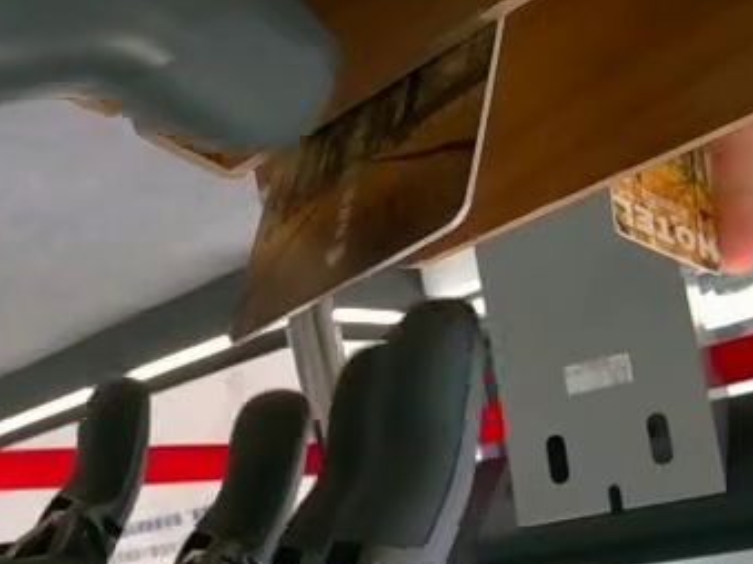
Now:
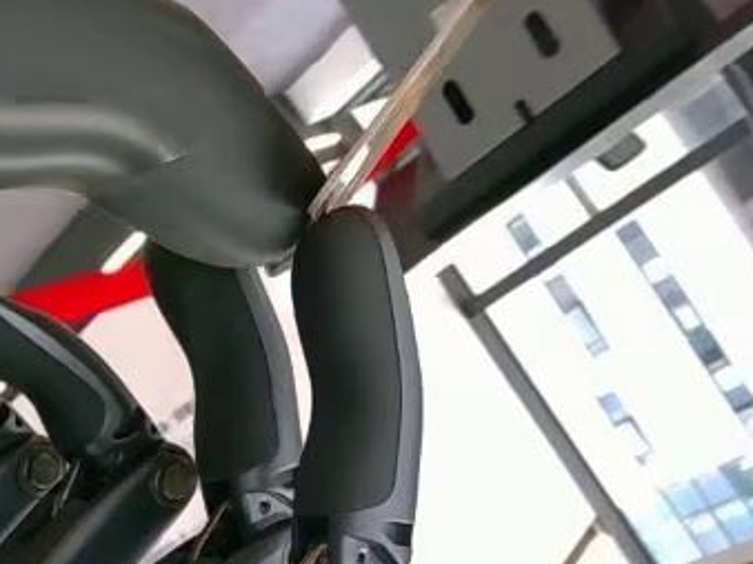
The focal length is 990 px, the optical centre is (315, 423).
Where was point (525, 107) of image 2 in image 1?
[617, 495]
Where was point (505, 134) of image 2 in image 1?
[588, 512]
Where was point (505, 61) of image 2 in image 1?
[614, 444]
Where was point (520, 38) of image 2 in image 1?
[638, 432]
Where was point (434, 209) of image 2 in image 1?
[494, 546]
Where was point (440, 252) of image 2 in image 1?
out of view
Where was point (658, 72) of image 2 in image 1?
out of view
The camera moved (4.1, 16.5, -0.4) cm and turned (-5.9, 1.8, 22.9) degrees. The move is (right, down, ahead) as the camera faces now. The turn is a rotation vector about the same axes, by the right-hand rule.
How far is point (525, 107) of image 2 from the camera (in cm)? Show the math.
Match in image 1: (617, 495)
Lens distortion: small
With the camera's turn undone = (617, 495) rotated by (5.9, -1.8, -22.9) degrees = (569, 279)
Disparity in y = 279 - 107 = 172 px
Pixels from centre = 279 - 423 = -144 px
Depth = (focal length · move down - pixels from centre · move ahead) / disparity = (990 · 16.5 - (-144) · (-0.4)) / 172 = (16335 - 57.6) / 172 = 16277.4 / 172 = 94.6 cm
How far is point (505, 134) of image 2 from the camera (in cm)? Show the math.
Match in image 1: (588, 512)
Lens distortion: small
With the camera's turn undone = (588, 512) rotated by (5.9, -1.8, -22.9) degrees = (549, 306)
Disparity in y = 306 - 134 = 172 px
Pixels from centre = 306 - 423 = -117 px
Depth = (focal length · move down - pixels from centre · move ahead) / disparity = (990 · 16.5 - (-117) · (-0.4)) / 172 = (16335 - 46.8) / 172 = 16288.2 / 172 = 94.7 cm
